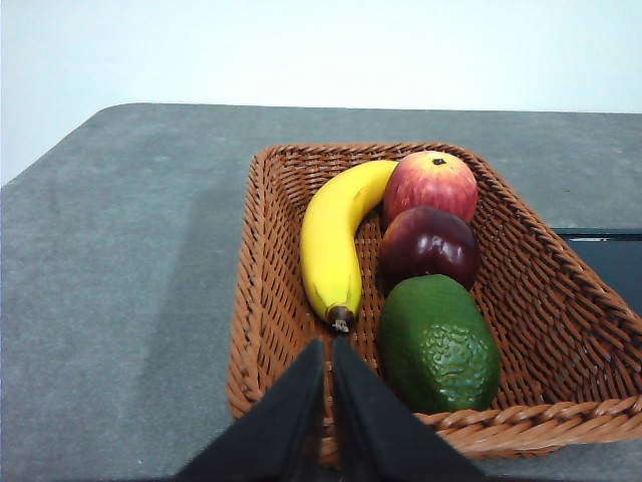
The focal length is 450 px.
Compared with the red apple-like fruit at pixel (431,184), is the brown wicker basket at pixel (266,301) further right or left in the photo?
A. right
B. left
Answer: B
To place the red apple-like fruit at pixel (431,184) at the yellow banana, which direction across the image would it travel, left or right?
A. left
B. right
Answer: A
is the yellow banana down or up from the dark green avocado in the frame
A. down
B. up
Answer: B
